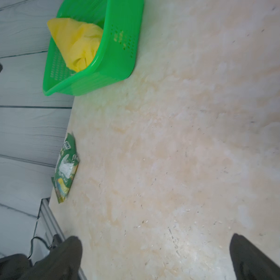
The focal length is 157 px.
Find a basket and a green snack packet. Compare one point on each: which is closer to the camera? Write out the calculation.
Basket: pixel (120, 48), depth ~ 30.9 cm
Green snack packet: pixel (65, 167), depth ~ 48.5 cm
Compare the depths: 30.9 < 48.5
Answer: basket
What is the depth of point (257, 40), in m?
0.198
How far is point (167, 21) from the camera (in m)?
0.309
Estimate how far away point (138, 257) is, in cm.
28.2
